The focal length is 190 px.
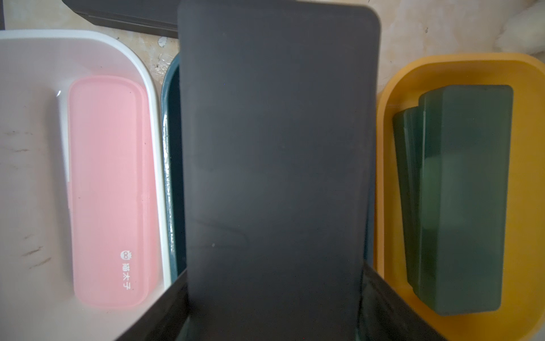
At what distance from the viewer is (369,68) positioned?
2.68 inches

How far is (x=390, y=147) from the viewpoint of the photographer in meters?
0.219

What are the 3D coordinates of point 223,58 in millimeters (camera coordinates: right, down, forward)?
(-17, -35, 65)

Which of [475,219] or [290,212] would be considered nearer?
[290,212]

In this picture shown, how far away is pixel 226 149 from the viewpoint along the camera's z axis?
6.8cm

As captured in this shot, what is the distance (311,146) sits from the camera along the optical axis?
70 millimetres

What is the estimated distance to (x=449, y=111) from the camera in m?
0.169

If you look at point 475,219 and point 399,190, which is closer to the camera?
point 475,219

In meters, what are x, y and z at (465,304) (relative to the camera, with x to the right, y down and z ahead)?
(0.181, 0.121, 0.180)

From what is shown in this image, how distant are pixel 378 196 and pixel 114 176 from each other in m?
0.243

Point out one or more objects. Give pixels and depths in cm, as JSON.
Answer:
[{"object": "dark blue tub", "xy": [171, 165], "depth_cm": 14.4}]

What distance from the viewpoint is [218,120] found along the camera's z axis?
6.7 centimetres

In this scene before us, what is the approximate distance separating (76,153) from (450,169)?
13.76 inches

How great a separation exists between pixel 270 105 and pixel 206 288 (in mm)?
69

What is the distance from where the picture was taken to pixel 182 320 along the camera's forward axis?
0.074 metres

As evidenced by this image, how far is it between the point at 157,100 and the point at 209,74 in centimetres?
10.1

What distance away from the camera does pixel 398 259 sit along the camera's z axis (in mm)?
227

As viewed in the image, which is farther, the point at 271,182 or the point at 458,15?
the point at 458,15
